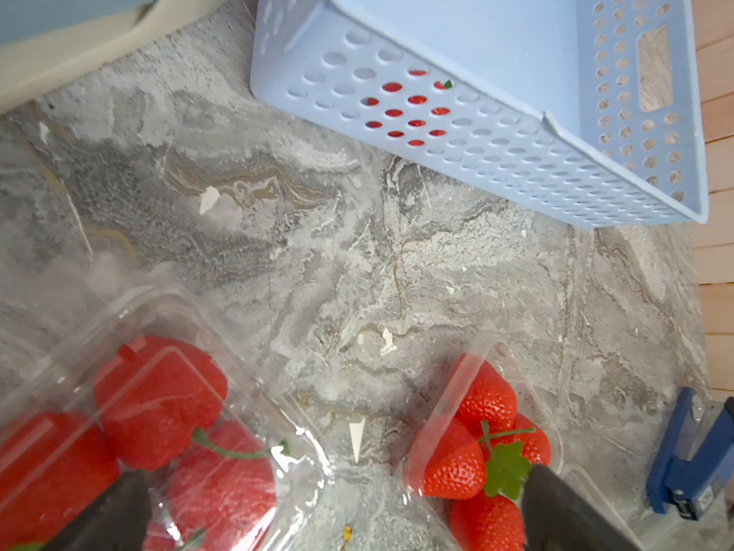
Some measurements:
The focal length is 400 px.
The estimated depth of the point at (152, 237) from the camera is 0.15 metres.
Comparing the point at (313, 91) with the point at (519, 486), the nearer to the camera is the point at (313, 91).
The actual distance between the point at (161, 277) and the point at (256, 27) is close to 0.11 metres.
Along the camera's viewing axis, the point at (161, 277) is 0.16 metres out.
From where the picture was taken, the point at (421, 89) is about 0.16 metres away.
The camera sees the point at (256, 27) at a depth of 0.18 metres.
The point at (113, 535) sits 0.08 metres from the camera.
The real-world distance between the point at (519, 486) and the point at (113, 535) is approximately 0.19 metres.
